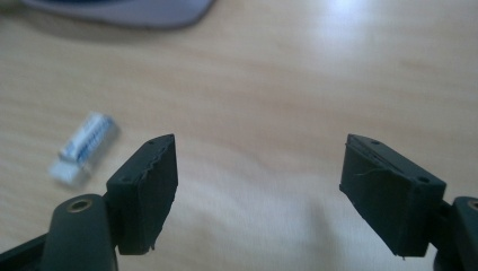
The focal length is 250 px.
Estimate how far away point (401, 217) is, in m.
0.07
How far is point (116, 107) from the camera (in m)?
0.17
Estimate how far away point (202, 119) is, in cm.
16.0
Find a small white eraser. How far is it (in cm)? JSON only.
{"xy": [95, 134], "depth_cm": 14.5}
